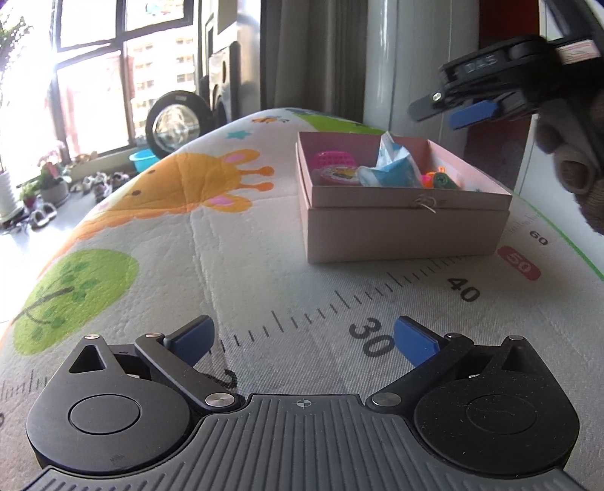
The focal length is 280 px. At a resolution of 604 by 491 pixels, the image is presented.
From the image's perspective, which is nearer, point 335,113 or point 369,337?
point 369,337

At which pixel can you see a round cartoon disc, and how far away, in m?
(338, 176), 0.243 m

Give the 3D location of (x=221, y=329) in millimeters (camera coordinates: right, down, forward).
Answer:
(-55, 53, 177)

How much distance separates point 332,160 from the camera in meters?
0.328

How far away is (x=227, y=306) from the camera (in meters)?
0.195

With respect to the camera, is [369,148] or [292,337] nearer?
[292,337]

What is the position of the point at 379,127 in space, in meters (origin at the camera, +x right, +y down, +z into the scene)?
(0.207, -0.337, 0.710)

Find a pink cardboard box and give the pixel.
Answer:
(396, 230)

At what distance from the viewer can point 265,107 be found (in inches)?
31.47

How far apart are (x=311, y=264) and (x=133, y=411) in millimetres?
193

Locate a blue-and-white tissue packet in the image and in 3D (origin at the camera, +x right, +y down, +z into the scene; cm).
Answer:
[393,166], at (7.9, -7.4, 23.7)

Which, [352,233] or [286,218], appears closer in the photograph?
[352,233]

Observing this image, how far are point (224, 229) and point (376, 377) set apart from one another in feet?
0.657

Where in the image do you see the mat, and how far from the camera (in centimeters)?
(227,246), 25.4 centimeters

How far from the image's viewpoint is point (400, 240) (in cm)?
22.5

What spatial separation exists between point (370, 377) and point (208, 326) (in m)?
0.096

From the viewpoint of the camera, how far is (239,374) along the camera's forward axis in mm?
151

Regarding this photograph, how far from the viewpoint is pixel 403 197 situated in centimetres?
20.2

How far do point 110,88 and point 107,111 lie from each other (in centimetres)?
20.7

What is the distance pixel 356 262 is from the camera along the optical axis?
23.8 centimetres

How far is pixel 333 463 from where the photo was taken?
0.041 metres
